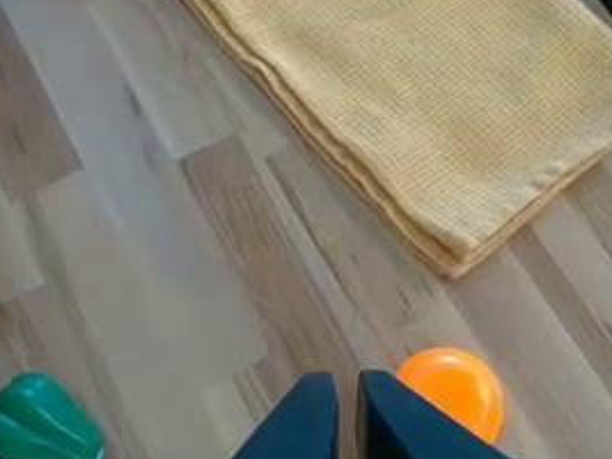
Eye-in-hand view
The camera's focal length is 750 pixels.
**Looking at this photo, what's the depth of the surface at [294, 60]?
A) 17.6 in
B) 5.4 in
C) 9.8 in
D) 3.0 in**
A) 17.6 in

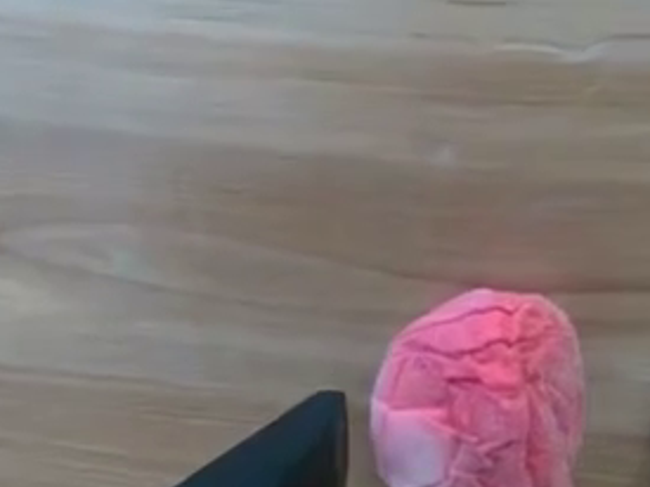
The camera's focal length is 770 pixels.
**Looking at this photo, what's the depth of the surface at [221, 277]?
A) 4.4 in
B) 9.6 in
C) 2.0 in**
A) 4.4 in

